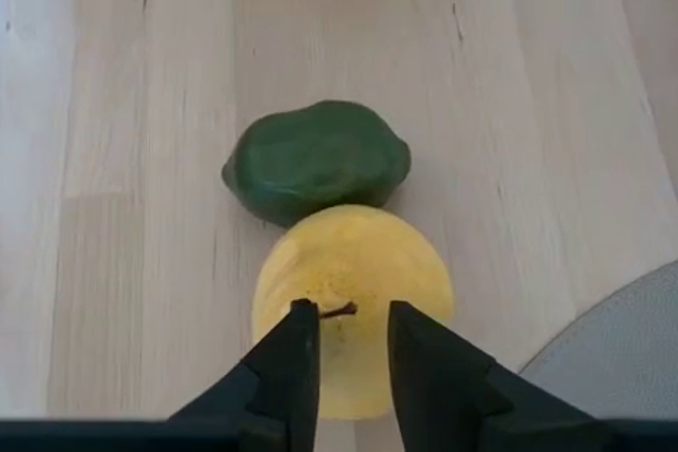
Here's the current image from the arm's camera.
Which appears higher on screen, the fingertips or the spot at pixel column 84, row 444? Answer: The fingertips are higher in the photo.
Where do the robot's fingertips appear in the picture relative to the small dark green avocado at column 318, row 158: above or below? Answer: The robot's fingertips appear below the small dark green avocado at column 318, row 158 in the picture.
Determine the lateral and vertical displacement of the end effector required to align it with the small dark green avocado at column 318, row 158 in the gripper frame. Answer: Shift 5 mm to the left and 25 mm up.
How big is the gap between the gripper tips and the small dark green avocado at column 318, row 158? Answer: Close to 93 mm.
